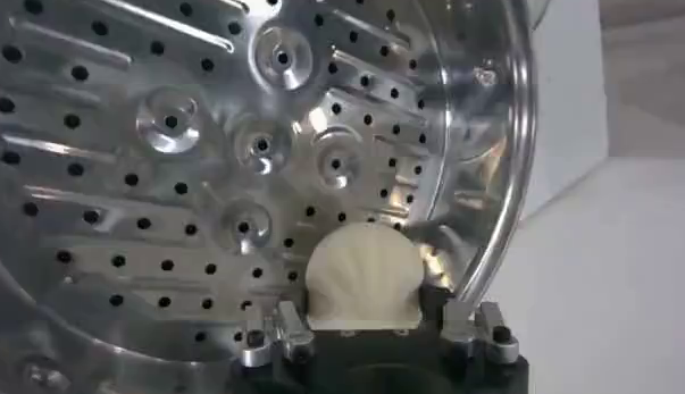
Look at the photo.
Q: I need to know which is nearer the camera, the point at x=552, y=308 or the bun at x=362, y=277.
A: bun at x=362, y=277
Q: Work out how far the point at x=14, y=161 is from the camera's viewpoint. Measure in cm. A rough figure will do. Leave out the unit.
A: 17
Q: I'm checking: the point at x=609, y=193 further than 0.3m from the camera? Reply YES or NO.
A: YES
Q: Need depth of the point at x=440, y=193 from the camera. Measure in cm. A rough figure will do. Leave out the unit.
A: 28
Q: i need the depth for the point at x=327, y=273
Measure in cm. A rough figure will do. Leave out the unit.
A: 20
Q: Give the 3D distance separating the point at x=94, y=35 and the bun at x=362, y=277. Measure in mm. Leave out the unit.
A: 174
